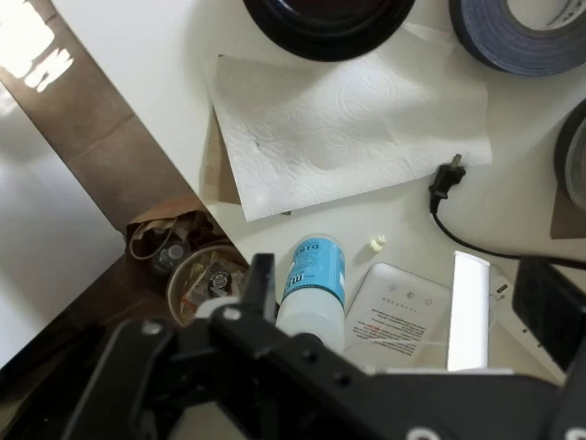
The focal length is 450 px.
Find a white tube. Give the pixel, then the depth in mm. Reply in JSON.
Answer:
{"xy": [470, 311], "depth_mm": 365}

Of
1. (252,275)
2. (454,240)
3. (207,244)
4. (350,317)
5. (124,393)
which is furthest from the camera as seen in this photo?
(207,244)

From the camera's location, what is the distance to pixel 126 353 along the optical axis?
10.0 cm

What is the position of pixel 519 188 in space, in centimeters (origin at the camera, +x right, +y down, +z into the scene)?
(25.2, -3.5, 49.0)

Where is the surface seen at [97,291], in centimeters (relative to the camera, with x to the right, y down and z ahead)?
(-64.7, 23.6, 150.7)

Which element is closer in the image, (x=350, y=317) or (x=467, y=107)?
(x=467, y=107)

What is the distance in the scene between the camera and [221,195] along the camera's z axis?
1.739 feet

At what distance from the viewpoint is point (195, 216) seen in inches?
36.53

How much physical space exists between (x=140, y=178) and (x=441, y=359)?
1.040 m

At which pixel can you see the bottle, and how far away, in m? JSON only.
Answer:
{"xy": [315, 274], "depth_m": 0.435}

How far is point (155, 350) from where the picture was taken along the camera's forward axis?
101 mm

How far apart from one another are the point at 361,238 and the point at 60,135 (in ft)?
3.661

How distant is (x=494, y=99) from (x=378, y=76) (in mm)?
123

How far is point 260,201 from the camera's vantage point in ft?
1.670

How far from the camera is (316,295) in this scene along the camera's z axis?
39.9cm

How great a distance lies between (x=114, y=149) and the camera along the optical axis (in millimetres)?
1314

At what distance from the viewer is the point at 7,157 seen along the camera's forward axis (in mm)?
1104

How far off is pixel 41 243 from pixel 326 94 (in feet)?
2.878

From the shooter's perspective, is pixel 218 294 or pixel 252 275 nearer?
pixel 252 275
